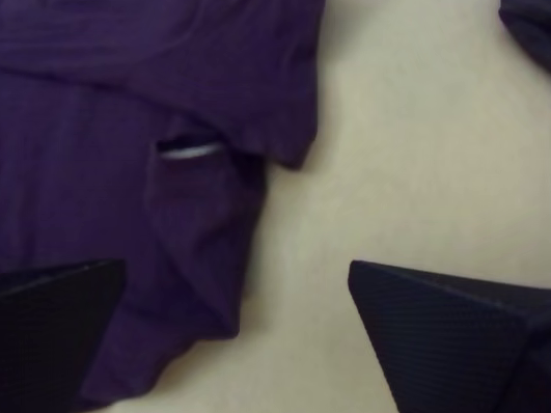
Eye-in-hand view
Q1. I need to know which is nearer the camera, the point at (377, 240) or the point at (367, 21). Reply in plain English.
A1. The point at (377, 240), it seems.

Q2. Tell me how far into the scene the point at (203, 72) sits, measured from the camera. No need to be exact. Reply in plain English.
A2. I'd say 23 centimeters.

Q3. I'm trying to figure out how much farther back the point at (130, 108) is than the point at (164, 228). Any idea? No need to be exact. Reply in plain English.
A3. That's about 5 centimeters.

